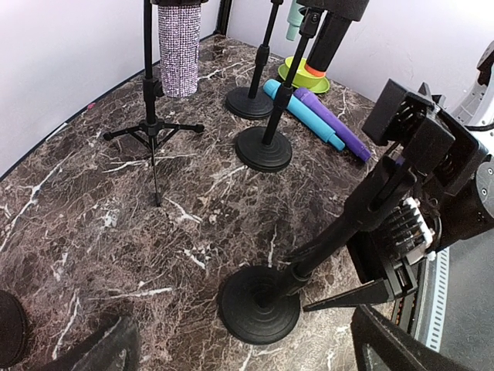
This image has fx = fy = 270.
Left or right: where is the round stand bases at <264, 148> relative to the jaws?
right

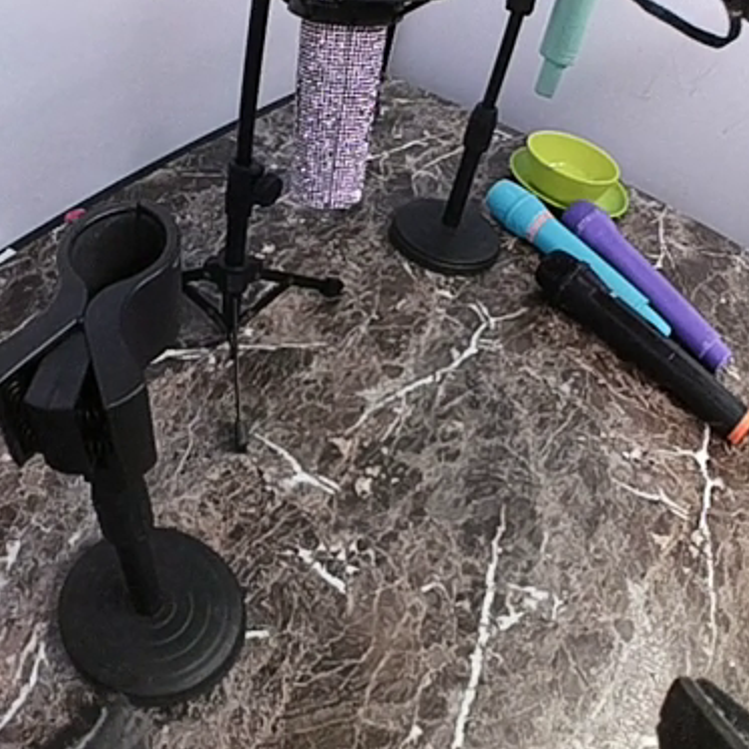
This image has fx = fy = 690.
Left or right: where is the microphone at <342, 105> relative to the jaws?
left

